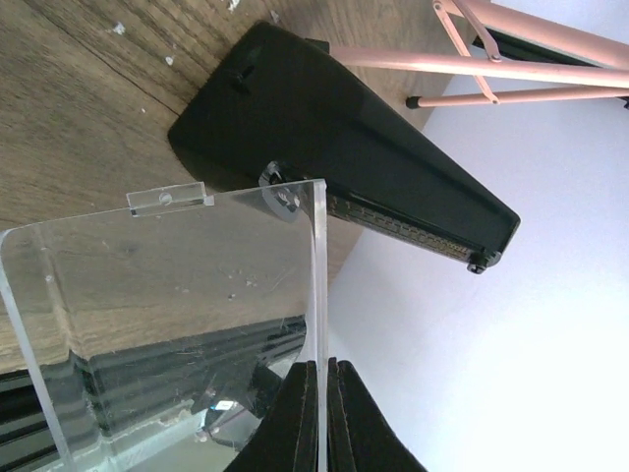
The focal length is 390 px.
Input: Of point (181, 148) and point (453, 371), which sits deeper in the scene? Answer in a sentence.
Output: Point (453, 371) is farther.
Input: Between point (46, 36) and point (388, 406), what's closest to the camera? Answer in a sentence.
Output: The closer one is point (46, 36).
Input: Give the depth of point (598, 438) relative to the camera. (Unit: centimeters) Round it. Answer in a sentence.
Output: The depth is 68 cm.
Input: camera to point (443, 77) longer than camera to point (216, 185)?
Output: yes
